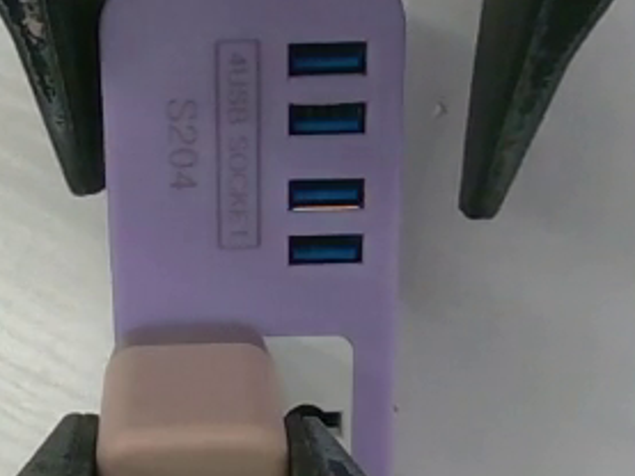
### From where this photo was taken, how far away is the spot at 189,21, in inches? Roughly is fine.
~6 inches

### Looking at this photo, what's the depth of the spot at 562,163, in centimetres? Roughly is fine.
~24 centimetres

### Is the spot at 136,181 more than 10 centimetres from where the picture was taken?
yes

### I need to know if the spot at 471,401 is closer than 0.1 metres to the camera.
no

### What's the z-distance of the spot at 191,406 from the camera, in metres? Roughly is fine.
~0.13 metres

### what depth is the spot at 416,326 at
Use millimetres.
~236 millimetres

